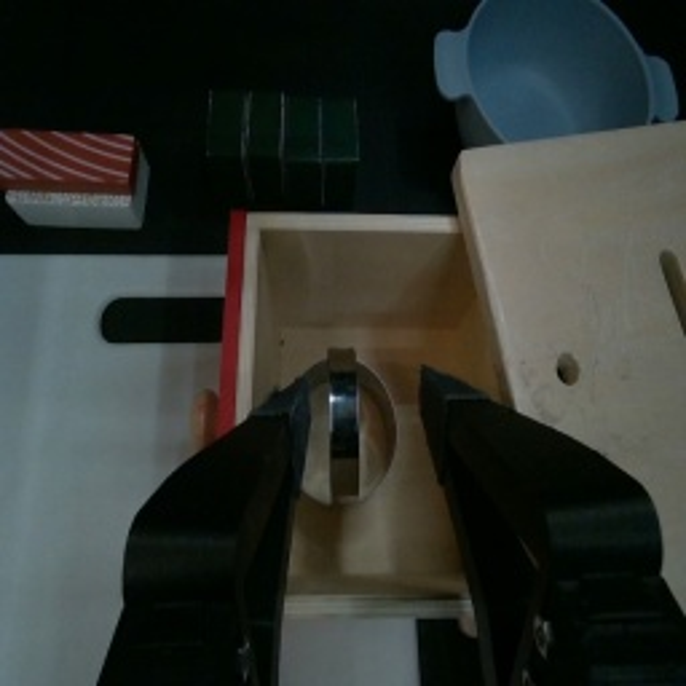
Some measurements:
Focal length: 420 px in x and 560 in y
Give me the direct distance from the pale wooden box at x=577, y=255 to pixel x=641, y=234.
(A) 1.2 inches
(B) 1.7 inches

(A) 1.2 inches

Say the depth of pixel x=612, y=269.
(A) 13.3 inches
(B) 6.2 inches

(B) 6.2 inches

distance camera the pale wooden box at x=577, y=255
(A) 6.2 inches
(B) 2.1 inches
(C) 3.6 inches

(A) 6.2 inches

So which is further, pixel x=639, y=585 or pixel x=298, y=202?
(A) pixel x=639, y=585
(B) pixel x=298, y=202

(B) pixel x=298, y=202

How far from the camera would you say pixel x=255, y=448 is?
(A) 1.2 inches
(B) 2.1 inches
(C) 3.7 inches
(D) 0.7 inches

(C) 3.7 inches

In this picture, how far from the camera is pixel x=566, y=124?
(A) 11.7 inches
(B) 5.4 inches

(A) 11.7 inches

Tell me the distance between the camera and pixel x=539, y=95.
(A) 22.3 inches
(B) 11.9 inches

(B) 11.9 inches

